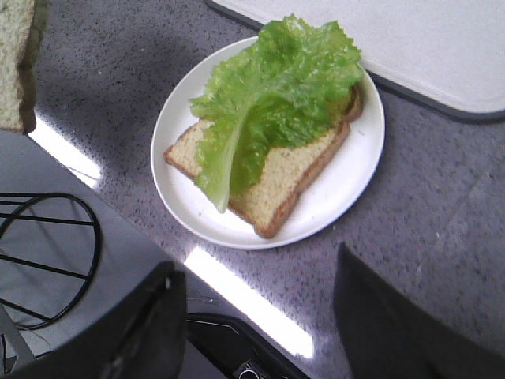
**What advance is still needed to bring the fingertips level with the lettuce (mm)?**
188 mm.

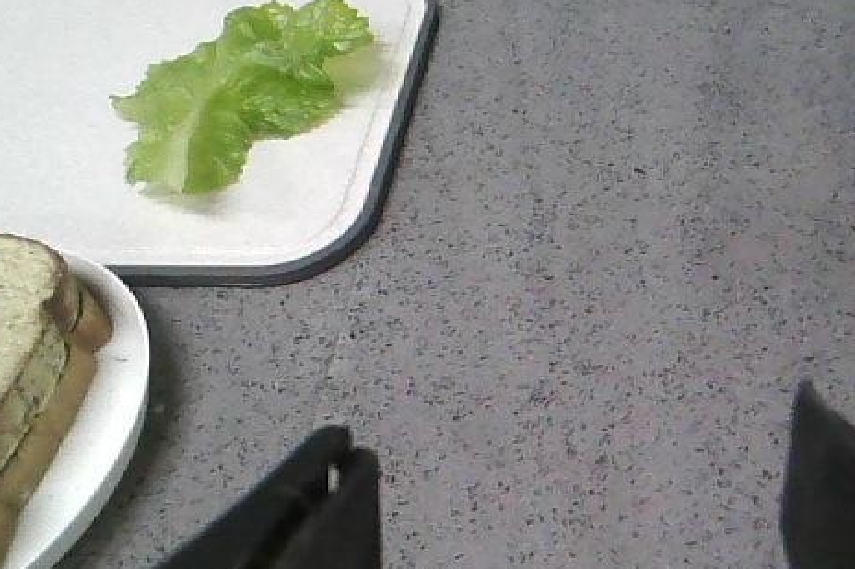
**What advance is still needed to bring the fingertips level with the lettuce (mm)?**
352 mm.

